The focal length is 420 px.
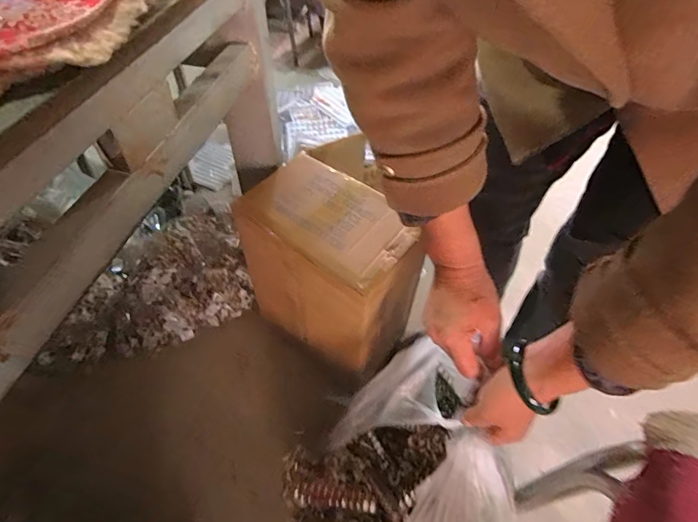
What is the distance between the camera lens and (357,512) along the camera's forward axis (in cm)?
59.4

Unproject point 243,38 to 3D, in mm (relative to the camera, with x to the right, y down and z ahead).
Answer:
(-142, -300, 560)

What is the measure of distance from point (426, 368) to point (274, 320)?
0.475 m

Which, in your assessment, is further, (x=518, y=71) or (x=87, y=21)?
(x=518, y=71)

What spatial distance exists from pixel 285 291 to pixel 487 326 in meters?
0.403

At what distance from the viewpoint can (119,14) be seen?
30.3cm

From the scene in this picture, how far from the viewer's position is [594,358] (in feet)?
1.022

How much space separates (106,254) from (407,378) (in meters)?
0.371

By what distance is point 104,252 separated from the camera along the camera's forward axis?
1.178 ft

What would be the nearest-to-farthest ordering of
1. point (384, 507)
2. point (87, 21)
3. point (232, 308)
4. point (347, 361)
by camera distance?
point (87, 21) < point (384, 507) < point (347, 361) < point (232, 308)

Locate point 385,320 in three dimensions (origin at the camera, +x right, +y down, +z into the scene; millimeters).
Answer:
(61, 100, 702)

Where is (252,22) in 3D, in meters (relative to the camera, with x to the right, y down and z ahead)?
(-0.125, -0.311, 0.542)

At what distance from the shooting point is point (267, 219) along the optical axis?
618 millimetres

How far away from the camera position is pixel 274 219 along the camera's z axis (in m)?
0.617

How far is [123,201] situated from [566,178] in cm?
52.7

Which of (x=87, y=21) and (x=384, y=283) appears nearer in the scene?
(x=87, y=21)

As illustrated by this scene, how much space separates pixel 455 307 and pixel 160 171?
32.2cm

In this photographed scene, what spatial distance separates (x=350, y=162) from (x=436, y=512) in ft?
1.943

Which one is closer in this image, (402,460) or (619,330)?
(619,330)

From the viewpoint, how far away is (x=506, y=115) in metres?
0.462

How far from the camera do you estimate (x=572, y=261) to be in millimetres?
517

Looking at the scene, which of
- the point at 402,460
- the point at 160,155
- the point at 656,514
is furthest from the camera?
the point at 402,460

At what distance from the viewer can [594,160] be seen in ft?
1.711
